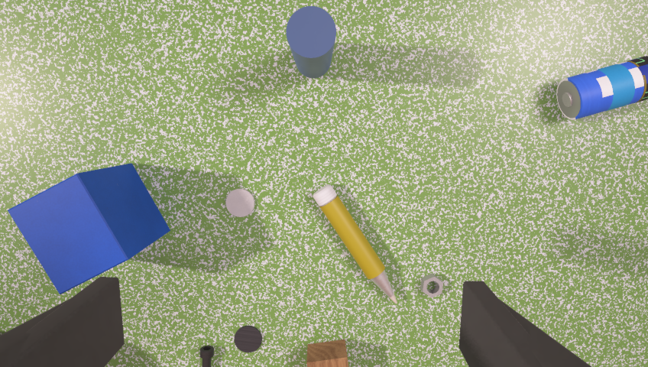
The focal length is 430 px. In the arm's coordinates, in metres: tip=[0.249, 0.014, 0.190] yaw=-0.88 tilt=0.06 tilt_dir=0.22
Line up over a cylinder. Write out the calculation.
Cylinder: at (312, 40)
Spot straight below the gripper: (307, 201)
Error right in the picture ≈ 0.004 m
Error up in the picture ≈ 0.086 m
Picture right, in the arm's axes = (cos(yaw), sin(yaw)) = (cos(-0.88), sin(-0.88)) = (0.637, -0.771)
Picture up, in the arm's axes = (-sin(yaw), cos(yaw)) = (0.771, 0.637)
Move = error right · picture right + error up · picture up = 0.004 · (0.637, -0.771) + 0.086 · (0.771, 0.637) = (0.069, 0.052) m
New position = tip + move = (0.249, 0.014) + (0.069, 0.052) = (0.318, 0.066) m
Distance to move = √(0.069² + 0.052²) = 0.086 m
Lined up before moving (within 0.02 m)? 0.086 ≥ 0.02, so no
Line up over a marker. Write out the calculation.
Marker: at (353, 238)
Spot straight below the gripper: (307, 201)
Error right in the picture ≈ 0.030 m
Error up in the picture ≈ -0.022 m
Picture right, in the arm's axes = (cos(yaw), sin(yaw)) = (cos(-0.88), sin(-0.88)) = (0.637, -0.771)
Picture up, in the arm's axes = (-sin(yaw), cos(yaw)) = (0.771, 0.637)
Move = error right · picture right + error up · picture up = 0.030 · (0.637, -0.771) + (-0.022) · (0.771, 0.637) = (0.002, -0.037) m
New position = tip + move = (0.249, 0.014) + (0.002, -0.037) = (0.251, -0.023) m
Distance to move = √(0.002² + (-0.037)²) = 0.037 m
Lined up before moving (within 0.02 m)? 0.037 ≥ 0.02, so no
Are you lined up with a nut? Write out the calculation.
Nut: at (434, 290)
Spot straight below the gripper: (307, 201)
Error right in the picture ≈ 0.085 m
Error up in the picture ≈ -0.061 m
Picture right, in the arm's axes = (cos(yaw), sin(yaw)) = (cos(-0.88), sin(-0.88)) = (0.637, -0.771)
Picture up, in the arm's axes = (-sin(yaw), cos(yaw)) = (0.771, 0.637)
Move = error right · picture right + error up · picture up = 0.085 · (0.637, -0.771) + (-0.061) · (0.771, 0.637) = (0.007, -0.104) m
New position = tip + move = (0.249, 0.014) + (0.007, -0.104) = (0.256, -0.090) m
Distance to move = √(0.007² + (-0.104)²) = 0.104 m
Lined up (within 0.02 m)? 0.104 ≥ 0.02, so no
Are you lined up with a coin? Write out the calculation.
Coin: at (240, 202)
Spot straight below the gripper: (307, 201)
Error right in the picture ≈ -0.044 m
Error up in the picture ≈ -0.001 m
Picture right, in the arm's axes = (cos(yaw), sin(yaw)) = (cos(-0.88), sin(-0.88)) = (0.637, -0.771)
Picture up, in the arm's axes = (-sin(yaw), cos(yaw)) = (0.771, 0.637)
Move = error right · picture right + error up · picture up = -0.044 · (0.637, -0.771) + (-0.001) · (0.771, 0.637) = (-0.029, 0.033) m
New position = tip + move = (0.249, 0.014) + (-0.029, 0.033) = (0.220, 0.047) m
Distance to move = √((-0.029)² + 0.033²) = 0.044 m
Lined up (within 0.02 m)? 0.044 ≥ 0.02, so no
